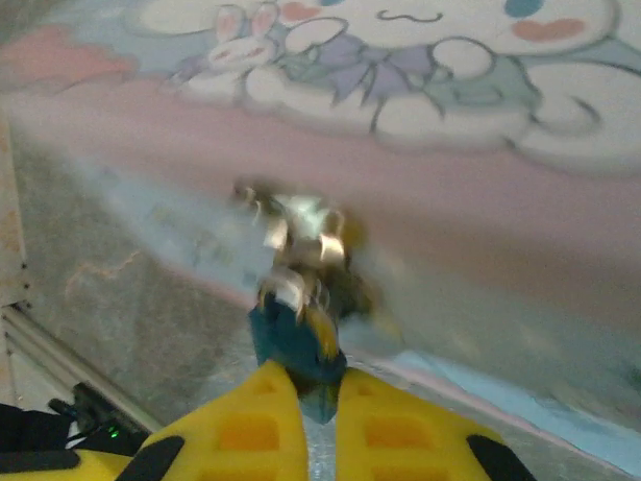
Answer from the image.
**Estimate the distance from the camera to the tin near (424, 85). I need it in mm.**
roughly 187mm

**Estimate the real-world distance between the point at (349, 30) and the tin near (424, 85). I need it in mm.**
roughly 50mm

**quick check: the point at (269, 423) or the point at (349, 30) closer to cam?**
the point at (269, 423)

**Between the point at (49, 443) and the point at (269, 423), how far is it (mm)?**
roughly 171mm

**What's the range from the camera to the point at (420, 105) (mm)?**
roughly 191mm

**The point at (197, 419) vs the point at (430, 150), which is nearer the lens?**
the point at (197, 419)

